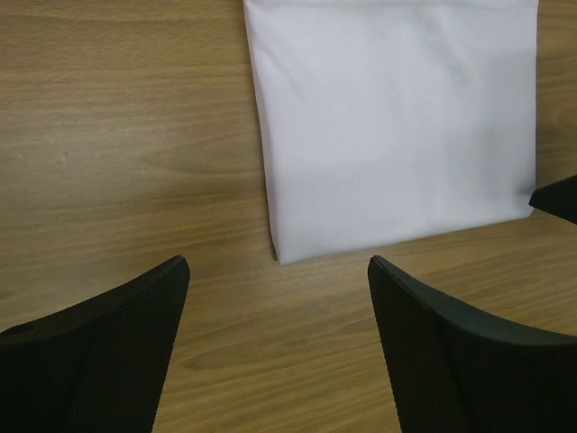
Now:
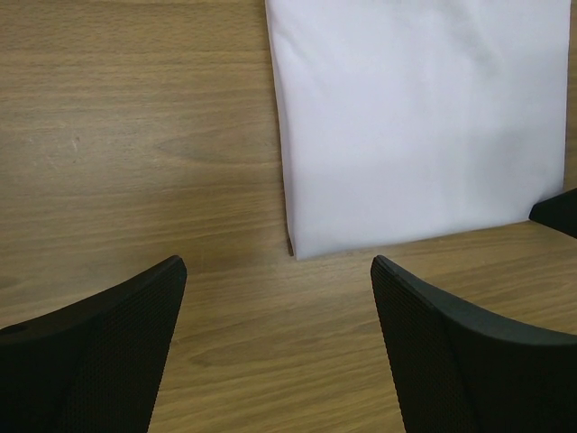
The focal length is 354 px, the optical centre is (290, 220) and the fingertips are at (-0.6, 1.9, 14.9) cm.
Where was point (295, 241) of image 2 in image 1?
[279, 247]
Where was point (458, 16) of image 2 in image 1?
[431, 28]
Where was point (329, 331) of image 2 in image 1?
[316, 332]
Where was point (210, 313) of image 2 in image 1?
[200, 318]
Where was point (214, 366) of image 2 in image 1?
[205, 370]
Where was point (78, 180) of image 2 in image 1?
[68, 194]
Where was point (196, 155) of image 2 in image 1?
[182, 166]
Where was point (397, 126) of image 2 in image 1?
[375, 134]
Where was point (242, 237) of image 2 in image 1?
[229, 244]
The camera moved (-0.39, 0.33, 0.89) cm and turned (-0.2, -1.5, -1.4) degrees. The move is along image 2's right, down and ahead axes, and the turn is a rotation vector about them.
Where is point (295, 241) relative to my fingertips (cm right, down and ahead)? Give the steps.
Match in image 1: (279, 247)
Lens distortion: small
With the camera's turn undone = (279, 247) rotated by (0.2, 1.5, 1.4) degrees = (288, 246)
Shift in x = 288 - 295 = -7 px, too small to triangulate
Estimated depth ~ 23.0 cm
Right of the camera = (x - centre x) * depth / focal length = (295 - 290) * 23.0 / 354 = 0.3 cm
Down from the camera = (y - centre y) * depth / focal length = (241 - 220) * 23.0 / 354 = 1.4 cm
Offset = (right, down, depth) - fingertips = (0.3, 1.4, 23.0) - (-0.6, 1.9, 14.9) = (0.9, -0.5, 8.1) cm
Between the fingers? no
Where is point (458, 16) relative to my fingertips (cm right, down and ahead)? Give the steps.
Match in image 1: (431, 28)
Lens distortion: small
With the camera's turn undone = (431, 28) rotated by (0.2, 1.5, 1.4) degrees = (447, 28)
Shift in y = 28 - 16 = 12 px
Pixels from centre = 28 - 220 = -192 px
Depth = (focal length * move down - pixels from centre * move ahead) / shift = (354 * 0.33 - (-192) * 0.89) / 12 = (116.82 - (-170.88)) / 12 = 287.7 / 12 = 24.0 cm
Right of the camera ~ 11.5 cm
Down from the camera ~ -14.0 cm
Offset = (right, down, depth) - fingertips = (11.5, -14.0, 24.0) - (-0.6, 1.9, 14.9) = (12.1, -15.9, 9.1) cm
Between the fingers? no
